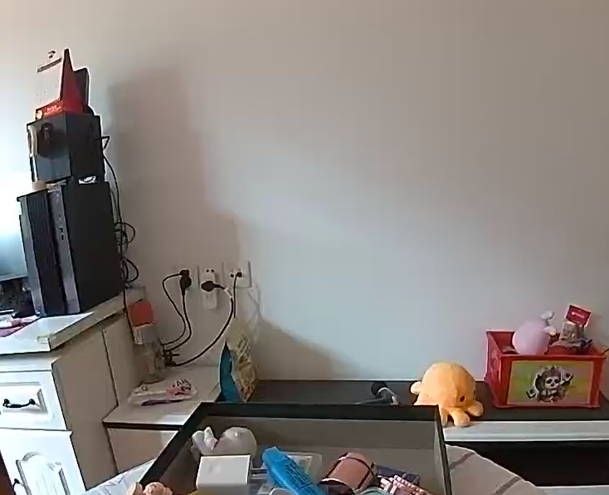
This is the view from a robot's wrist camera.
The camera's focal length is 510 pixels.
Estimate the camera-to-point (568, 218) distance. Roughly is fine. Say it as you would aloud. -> One hundred forty-two centimetres.
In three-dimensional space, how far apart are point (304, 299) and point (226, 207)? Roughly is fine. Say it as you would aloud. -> Thirty-seven centimetres.
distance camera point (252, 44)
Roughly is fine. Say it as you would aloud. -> One hundred fifty-two centimetres.
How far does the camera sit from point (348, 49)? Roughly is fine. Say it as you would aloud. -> One hundred forty-eight centimetres.
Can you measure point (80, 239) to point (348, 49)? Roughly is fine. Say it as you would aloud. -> Ninety-five centimetres.
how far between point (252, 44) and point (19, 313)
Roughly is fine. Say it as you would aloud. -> One hundred nine centimetres.
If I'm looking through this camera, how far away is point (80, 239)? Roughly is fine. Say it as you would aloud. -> One hundred thirty-five centimetres.
